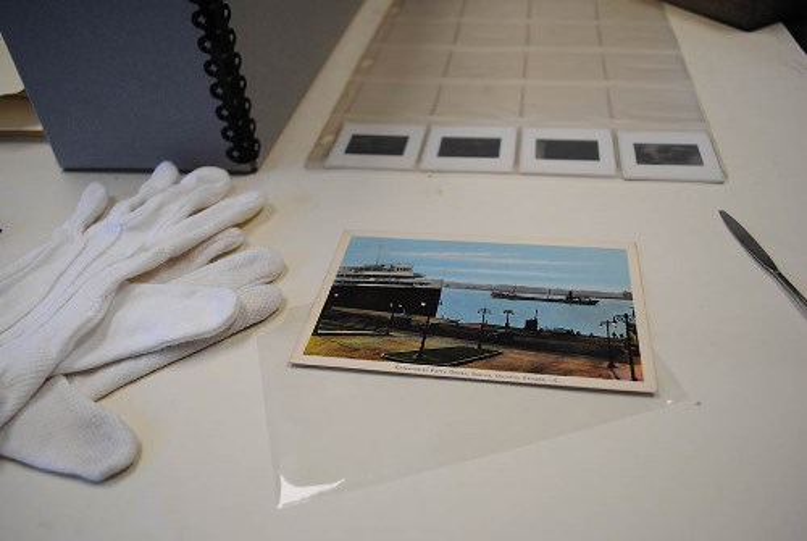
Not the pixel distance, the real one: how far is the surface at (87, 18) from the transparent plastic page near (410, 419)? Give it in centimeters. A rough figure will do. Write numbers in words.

Twenty-six centimetres

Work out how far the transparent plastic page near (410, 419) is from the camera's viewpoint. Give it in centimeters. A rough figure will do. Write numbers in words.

Thirty-three centimetres

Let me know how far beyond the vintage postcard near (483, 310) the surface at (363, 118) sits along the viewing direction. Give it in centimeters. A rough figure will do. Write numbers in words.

Fifteen centimetres

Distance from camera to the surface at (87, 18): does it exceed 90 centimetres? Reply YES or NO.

NO

